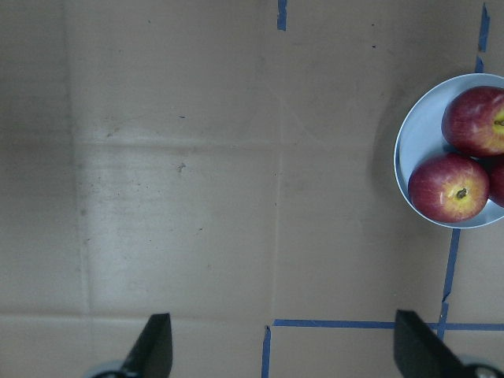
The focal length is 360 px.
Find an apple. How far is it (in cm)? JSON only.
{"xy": [449, 185], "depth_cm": 38.8}
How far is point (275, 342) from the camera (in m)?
0.50
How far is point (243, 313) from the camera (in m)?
0.49
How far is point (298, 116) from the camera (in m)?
0.44
